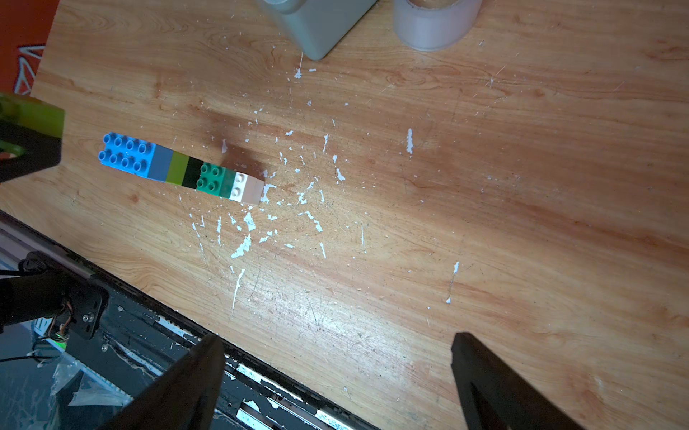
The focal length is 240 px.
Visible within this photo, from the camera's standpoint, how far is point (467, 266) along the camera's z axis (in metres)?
0.255

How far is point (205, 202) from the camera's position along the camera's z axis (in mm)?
346

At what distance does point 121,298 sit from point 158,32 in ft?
1.339

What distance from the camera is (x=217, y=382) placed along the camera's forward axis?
0.304ft

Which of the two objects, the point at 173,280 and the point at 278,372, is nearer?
the point at 278,372

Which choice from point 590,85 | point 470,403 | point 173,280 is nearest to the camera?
point 470,403

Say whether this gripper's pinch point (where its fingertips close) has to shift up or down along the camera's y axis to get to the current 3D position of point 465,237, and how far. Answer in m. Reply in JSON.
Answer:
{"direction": "up", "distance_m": 0.023}

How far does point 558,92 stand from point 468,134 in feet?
0.305

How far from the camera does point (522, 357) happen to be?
23.5cm

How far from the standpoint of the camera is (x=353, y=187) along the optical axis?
0.964 feet

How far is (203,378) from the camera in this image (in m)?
0.084

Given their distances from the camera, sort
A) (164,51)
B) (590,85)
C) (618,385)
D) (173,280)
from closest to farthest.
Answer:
(618,385) < (590,85) < (173,280) < (164,51)

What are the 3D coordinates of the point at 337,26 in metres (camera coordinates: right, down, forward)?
(0.001, -0.200, 0.283)

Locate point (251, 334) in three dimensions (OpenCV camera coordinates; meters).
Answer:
(-0.109, 0.149, 0.309)

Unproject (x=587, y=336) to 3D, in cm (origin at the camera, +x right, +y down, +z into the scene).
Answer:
(23.4, 11.1, 22.4)

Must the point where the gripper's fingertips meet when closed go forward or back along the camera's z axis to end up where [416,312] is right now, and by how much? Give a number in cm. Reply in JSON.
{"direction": "forward", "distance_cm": 16.8}

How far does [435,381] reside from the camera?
0.252 metres

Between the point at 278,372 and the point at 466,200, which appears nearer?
the point at 466,200

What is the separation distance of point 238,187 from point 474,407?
27.6 centimetres

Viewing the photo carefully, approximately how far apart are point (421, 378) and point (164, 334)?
0.349 m

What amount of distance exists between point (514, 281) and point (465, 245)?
5.5 centimetres

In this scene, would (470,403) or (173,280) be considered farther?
(173,280)

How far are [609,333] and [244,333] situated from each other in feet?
1.256

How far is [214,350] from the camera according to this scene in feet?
0.297

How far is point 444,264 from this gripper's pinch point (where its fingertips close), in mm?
202

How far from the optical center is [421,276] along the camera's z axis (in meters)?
0.265

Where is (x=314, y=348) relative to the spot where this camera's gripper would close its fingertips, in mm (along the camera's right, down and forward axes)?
(-28, 104, 192)
